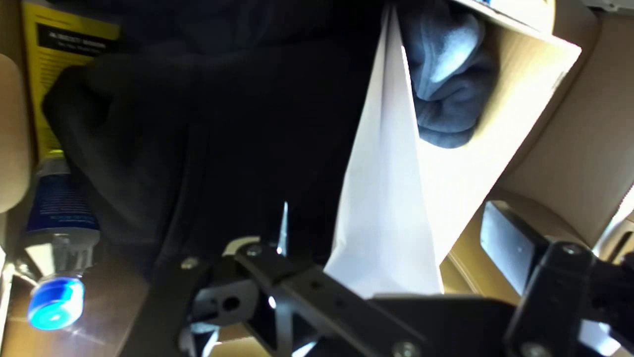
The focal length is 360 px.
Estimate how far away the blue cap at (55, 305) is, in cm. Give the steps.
Actual span: about 3.8 cm
Opposite edges: (55, 277), (55, 329)
Span in pixels = 329 - 277 = 52 px
Distance = focal length * actual span / span in pixels = 360 * 3.8 / 52 = 26.3 cm
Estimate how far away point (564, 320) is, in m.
0.078
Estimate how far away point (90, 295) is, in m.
0.313
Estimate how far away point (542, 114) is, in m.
0.955
